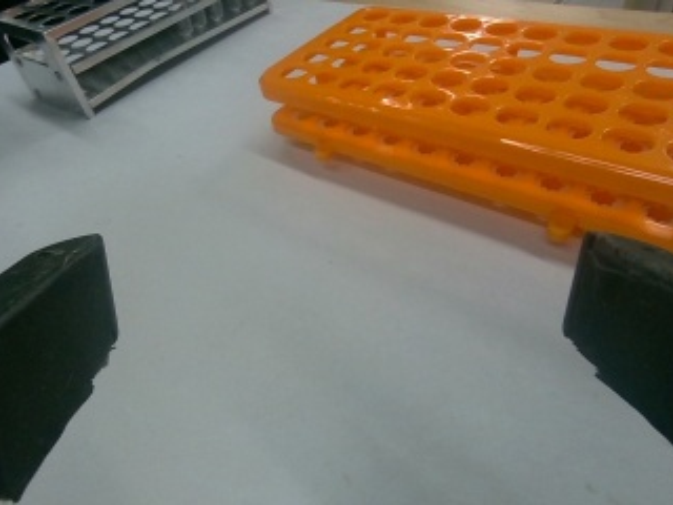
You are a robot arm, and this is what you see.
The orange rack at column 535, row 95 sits 23 cm from the camera.
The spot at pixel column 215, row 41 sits 47 cm from the camera.
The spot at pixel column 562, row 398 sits 17 cm from the camera.
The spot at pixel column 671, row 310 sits 7 cm from the camera.
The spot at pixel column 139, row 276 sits 24 cm from the camera.
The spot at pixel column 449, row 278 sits 22 cm from the camera.
